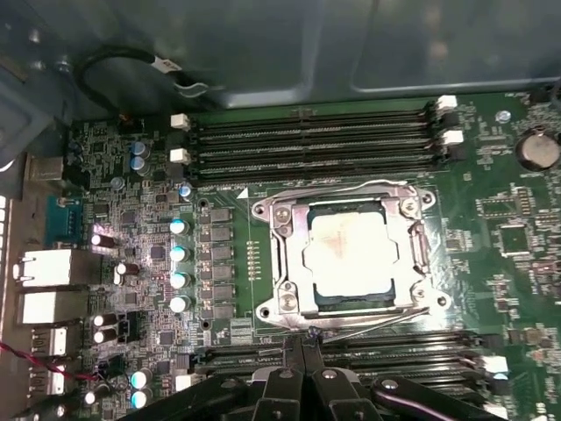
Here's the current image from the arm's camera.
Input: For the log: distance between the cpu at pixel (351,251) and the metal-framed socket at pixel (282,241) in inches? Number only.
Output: 1.4
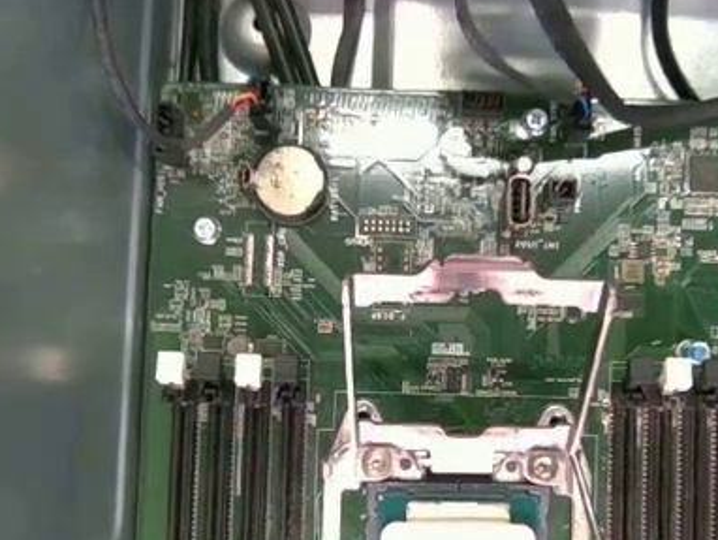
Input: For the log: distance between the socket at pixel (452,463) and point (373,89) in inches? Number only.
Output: 4.4
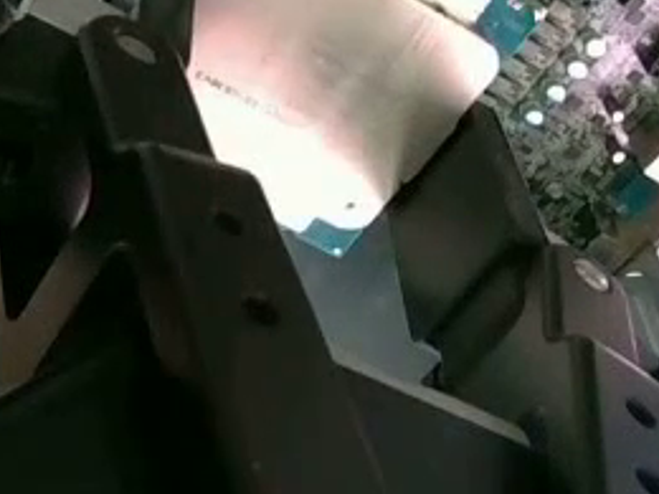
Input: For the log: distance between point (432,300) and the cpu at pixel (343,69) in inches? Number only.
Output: 1.4
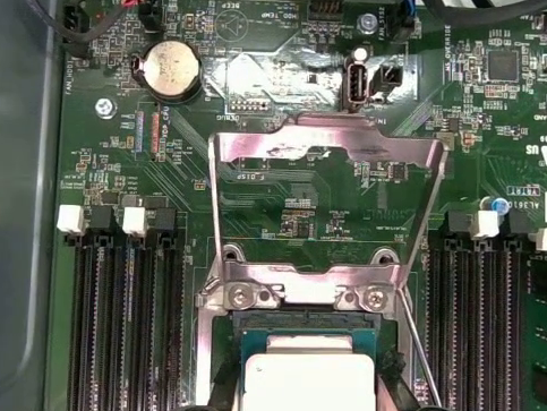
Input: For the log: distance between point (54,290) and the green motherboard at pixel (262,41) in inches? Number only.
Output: 4.6
